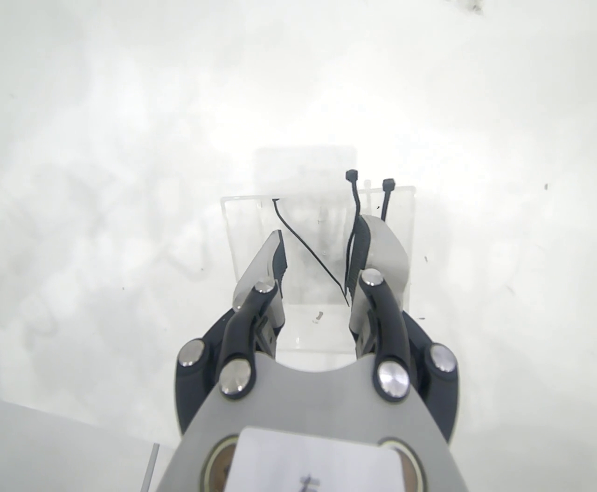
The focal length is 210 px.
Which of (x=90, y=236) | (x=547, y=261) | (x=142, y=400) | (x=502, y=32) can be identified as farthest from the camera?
(x=142, y=400)

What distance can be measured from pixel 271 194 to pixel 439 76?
119 millimetres

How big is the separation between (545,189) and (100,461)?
0.493 metres

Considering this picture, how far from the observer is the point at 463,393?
6.45 inches

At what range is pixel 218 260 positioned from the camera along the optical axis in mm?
156

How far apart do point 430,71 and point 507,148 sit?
0.063 meters

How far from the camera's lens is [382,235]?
102mm

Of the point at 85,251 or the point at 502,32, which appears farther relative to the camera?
the point at 85,251

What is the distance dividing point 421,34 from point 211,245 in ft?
0.603

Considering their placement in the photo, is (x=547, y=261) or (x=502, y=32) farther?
(x=547, y=261)

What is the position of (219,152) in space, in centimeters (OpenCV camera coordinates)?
(-6.4, -5.2, 13.7)

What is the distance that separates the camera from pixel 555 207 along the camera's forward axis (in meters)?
0.125

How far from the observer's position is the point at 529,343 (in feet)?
0.486

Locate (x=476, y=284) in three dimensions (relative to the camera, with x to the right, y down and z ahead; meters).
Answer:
(0.110, 0.037, 0.142)

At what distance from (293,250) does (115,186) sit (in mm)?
137

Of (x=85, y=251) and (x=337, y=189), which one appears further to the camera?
(x=85, y=251)

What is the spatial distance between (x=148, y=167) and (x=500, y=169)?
0.746ft

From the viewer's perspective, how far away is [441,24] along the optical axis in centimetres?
11.0

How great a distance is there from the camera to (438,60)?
11.4 centimetres

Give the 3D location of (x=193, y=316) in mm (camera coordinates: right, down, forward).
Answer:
(-102, 71, 171)

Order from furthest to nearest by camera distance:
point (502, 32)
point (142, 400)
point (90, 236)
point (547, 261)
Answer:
1. point (142, 400)
2. point (90, 236)
3. point (547, 261)
4. point (502, 32)

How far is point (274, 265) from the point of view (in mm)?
106

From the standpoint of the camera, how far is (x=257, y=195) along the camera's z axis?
141 millimetres
